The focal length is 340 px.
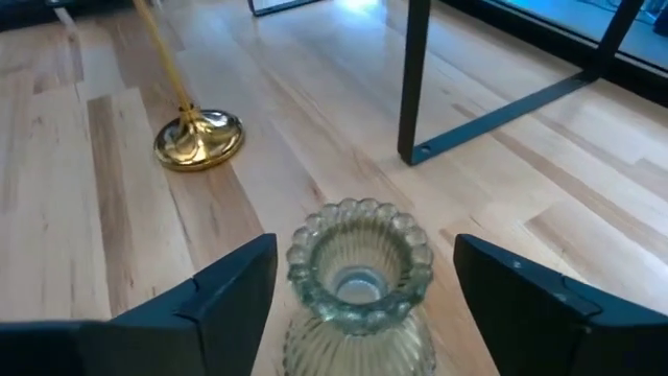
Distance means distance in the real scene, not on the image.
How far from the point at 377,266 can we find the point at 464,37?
341mm

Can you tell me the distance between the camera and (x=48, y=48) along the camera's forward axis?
0.37 metres

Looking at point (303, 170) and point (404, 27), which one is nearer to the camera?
point (303, 170)

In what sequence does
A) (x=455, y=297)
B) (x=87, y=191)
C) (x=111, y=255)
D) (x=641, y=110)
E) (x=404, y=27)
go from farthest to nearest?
(x=404, y=27)
(x=641, y=110)
(x=87, y=191)
(x=111, y=255)
(x=455, y=297)

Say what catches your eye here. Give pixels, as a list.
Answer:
- pale-green glass holder (360,274)

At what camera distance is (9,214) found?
21.8 centimetres

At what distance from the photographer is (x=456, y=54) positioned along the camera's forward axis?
1.102 feet

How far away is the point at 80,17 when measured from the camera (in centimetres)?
42.6

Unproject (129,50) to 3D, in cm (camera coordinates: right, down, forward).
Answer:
(-23.0, -15.1, 36.4)

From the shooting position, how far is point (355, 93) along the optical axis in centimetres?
29.6

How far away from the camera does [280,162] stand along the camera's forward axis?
0.24 m

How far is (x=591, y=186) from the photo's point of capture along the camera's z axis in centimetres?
21.8

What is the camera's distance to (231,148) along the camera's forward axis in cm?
24.7

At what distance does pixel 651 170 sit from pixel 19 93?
0.52 meters

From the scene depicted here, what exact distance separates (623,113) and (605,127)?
1.16 inches

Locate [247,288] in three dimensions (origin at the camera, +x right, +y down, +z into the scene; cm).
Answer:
(-2.2, 2.3, 7.9)

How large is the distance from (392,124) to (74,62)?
1.125ft

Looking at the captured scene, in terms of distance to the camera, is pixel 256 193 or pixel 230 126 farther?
pixel 230 126
